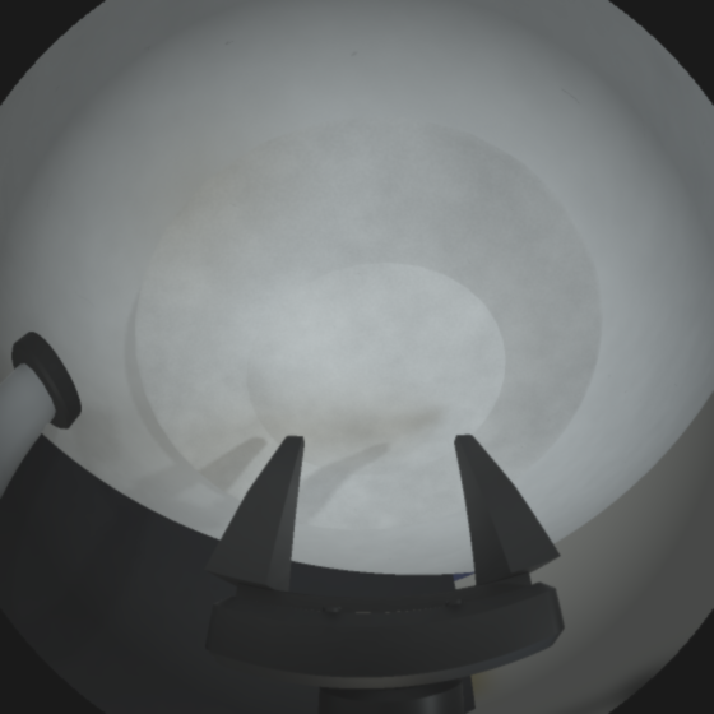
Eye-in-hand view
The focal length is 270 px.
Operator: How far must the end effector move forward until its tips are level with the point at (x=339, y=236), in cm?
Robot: 1.6 centimeters.
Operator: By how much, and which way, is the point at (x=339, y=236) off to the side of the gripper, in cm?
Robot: Left by 1.7 centimeters.
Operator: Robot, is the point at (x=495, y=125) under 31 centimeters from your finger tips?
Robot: Yes.
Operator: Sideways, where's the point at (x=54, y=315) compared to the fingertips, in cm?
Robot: Left by 21.6 centimeters.
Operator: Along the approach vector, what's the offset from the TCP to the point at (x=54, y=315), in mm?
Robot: 14 millimeters.
